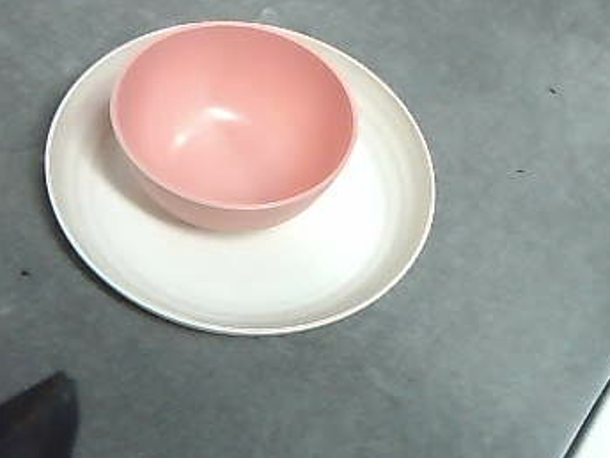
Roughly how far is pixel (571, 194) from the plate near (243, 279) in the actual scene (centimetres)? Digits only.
21.6
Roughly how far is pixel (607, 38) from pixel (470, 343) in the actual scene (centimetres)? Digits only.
28.9
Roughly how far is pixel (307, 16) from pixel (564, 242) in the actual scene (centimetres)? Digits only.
22.2
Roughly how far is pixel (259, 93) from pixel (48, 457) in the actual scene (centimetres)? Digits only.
35.4
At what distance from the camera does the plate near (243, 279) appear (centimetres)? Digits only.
41.1
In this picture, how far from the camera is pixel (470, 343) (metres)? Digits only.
0.421
